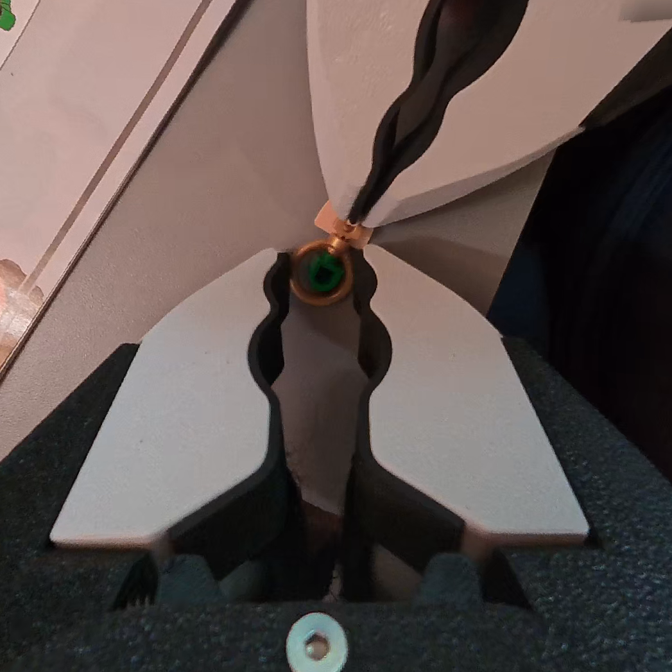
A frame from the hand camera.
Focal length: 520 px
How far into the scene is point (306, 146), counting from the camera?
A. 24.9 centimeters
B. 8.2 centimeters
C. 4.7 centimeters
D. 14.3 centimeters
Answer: D. 14.3 centimeters
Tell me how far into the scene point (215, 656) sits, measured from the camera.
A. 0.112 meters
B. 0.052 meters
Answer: B. 0.052 meters
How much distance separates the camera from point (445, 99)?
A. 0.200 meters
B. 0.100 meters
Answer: B. 0.100 meters
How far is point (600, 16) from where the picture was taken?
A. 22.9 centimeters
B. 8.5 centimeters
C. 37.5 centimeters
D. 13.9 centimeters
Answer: B. 8.5 centimeters
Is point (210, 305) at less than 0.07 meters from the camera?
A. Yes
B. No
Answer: B. No
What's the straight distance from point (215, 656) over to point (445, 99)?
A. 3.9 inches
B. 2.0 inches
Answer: A. 3.9 inches
